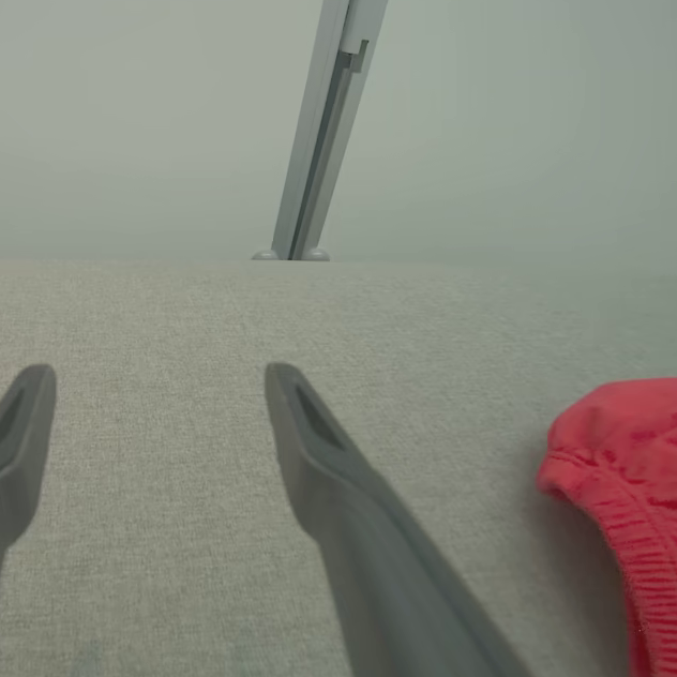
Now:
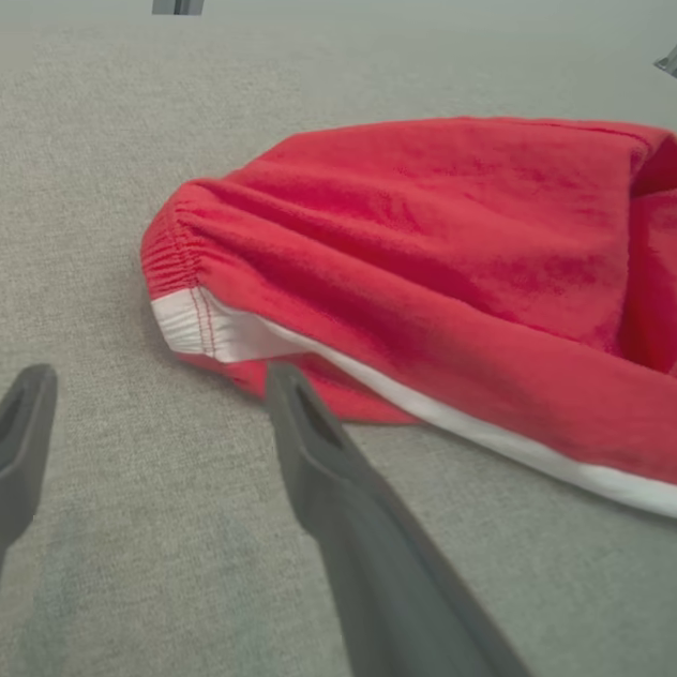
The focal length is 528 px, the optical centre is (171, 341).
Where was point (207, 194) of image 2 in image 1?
hidden
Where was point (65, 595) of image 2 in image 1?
out of view
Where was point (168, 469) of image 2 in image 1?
out of view
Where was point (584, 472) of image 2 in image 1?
out of view
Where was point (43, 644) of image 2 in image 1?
out of view
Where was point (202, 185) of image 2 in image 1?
hidden
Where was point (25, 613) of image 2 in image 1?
out of view
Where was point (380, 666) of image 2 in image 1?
on the gripper
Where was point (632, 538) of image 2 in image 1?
out of view
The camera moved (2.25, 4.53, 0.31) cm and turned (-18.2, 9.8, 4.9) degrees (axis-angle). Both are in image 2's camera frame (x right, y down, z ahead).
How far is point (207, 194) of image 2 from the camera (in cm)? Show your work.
Match in image 1: hidden, so can't triangulate
Estimated depth ≈ 18.5 cm
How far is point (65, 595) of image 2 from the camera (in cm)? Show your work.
Match in image 1: out of view, so can't triangulate
Estimated depth ≈ 14.6 cm
